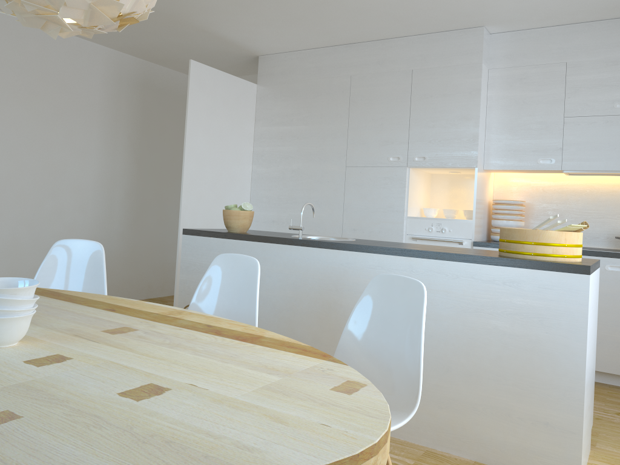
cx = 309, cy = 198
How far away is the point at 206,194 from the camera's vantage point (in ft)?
16.4

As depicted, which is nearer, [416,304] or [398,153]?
[416,304]

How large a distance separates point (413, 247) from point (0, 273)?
150 inches

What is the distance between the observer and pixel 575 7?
389cm

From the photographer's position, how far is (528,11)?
4.01m

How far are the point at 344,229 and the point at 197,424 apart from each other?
159 inches

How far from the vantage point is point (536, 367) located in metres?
2.37

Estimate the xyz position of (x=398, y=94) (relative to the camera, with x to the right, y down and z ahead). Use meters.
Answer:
(0.78, -0.92, 4.73)

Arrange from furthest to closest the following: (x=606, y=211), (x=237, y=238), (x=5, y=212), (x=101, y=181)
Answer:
1. (x=101, y=181)
2. (x=5, y=212)
3. (x=606, y=211)
4. (x=237, y=238)

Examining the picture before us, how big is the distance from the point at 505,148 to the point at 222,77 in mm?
2648

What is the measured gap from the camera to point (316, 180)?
5126 mm

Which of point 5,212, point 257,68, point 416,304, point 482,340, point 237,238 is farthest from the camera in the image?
point 257,68

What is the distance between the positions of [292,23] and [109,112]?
232cm

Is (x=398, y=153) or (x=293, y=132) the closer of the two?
(x=398, y=153)

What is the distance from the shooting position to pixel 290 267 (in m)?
3.08

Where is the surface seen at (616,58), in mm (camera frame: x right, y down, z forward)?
(2305, -1054, 4027)

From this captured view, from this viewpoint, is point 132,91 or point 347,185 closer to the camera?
point 347,185

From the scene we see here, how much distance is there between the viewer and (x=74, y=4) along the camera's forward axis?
1.45 m

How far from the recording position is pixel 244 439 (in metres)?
0.88

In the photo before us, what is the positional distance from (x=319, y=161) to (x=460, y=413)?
2.99 metres

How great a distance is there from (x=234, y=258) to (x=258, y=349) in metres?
0.99

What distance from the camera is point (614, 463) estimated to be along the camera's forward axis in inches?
100

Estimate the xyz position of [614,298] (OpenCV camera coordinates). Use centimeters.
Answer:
(215, 70, 378)
